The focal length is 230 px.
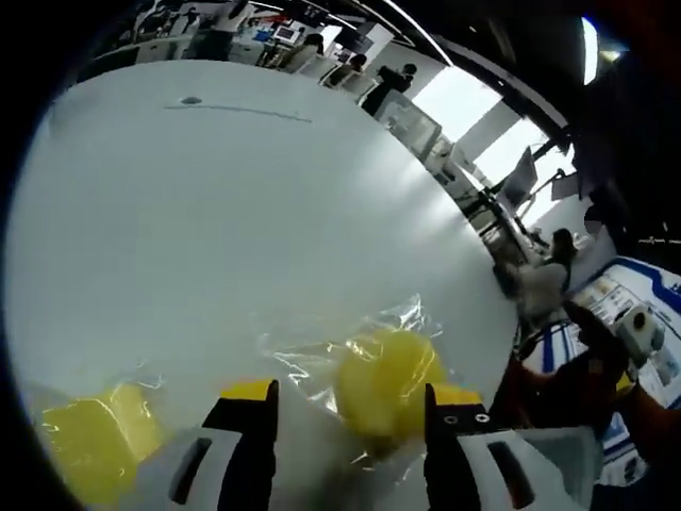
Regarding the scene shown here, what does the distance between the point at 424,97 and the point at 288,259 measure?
439.6cm

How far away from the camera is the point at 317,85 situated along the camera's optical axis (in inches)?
23.25

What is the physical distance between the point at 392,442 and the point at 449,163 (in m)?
2.093

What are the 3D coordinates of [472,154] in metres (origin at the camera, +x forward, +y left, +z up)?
(2.795, -1.904, 1.861)

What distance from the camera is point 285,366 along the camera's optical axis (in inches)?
5.07

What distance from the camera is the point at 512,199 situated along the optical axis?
0.628 metres

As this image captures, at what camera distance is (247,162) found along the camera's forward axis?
0.200 m

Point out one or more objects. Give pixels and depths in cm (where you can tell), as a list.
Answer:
- clear plastic bag (319, 357)
- round yellow silicone block (385, 385): 14.4 cm
- tabletop (213, 213): 15.1 cm

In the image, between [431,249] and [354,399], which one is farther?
[431,249]

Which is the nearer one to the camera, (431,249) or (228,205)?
(228,205)

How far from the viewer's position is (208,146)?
7.05 inches

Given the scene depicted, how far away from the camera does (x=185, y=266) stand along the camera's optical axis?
12.0cm

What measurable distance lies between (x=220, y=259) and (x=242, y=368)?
2.99 inches

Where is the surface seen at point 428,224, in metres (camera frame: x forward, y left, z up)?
(0.367, -0.133, 0.085)

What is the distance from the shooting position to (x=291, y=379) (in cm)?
12.6

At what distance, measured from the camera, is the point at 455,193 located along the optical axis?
1.625m

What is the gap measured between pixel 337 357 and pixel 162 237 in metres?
0.155

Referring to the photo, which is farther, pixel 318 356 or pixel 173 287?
pixel 318 356
